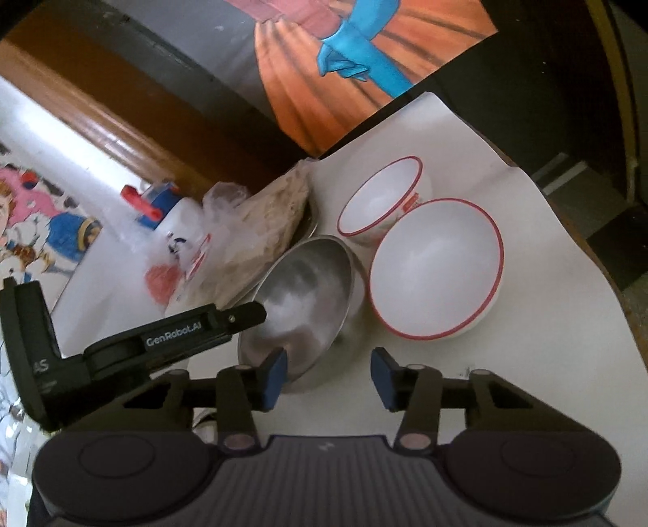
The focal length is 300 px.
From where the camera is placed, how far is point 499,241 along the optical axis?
0.137 m

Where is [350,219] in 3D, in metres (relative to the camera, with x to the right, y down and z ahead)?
(0.020, -0.054, 0.258)

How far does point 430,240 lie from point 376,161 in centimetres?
19.1

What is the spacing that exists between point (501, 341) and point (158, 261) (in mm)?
456

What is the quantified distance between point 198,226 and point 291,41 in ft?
1.458

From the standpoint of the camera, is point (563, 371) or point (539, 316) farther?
point (539, 316)

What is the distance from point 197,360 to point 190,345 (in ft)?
0.970

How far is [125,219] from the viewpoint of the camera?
1.366 ft

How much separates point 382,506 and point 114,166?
623 mm

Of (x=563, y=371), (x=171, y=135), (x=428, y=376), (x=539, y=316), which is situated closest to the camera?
(x=428, y=376)

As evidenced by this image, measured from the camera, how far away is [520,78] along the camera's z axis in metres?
0.534

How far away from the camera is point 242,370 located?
0.317 feet

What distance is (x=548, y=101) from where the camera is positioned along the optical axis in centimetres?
56.7

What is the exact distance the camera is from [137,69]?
0.460m

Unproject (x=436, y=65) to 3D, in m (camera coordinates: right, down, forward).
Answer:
(0.256, -0.508, 0.532)

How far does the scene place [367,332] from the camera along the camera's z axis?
0.725 ft

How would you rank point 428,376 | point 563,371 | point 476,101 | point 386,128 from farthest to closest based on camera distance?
point 476,101 → point 386,128 → point 563,371 → point 428,376

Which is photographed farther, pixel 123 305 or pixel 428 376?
pixel 123 305

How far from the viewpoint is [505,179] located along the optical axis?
0.186m

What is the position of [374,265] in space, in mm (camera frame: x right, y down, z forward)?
(31, -11, 197)

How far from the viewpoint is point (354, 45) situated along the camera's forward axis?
500 mm

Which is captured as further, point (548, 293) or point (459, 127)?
point (459, 127)

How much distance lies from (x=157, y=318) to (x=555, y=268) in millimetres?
520
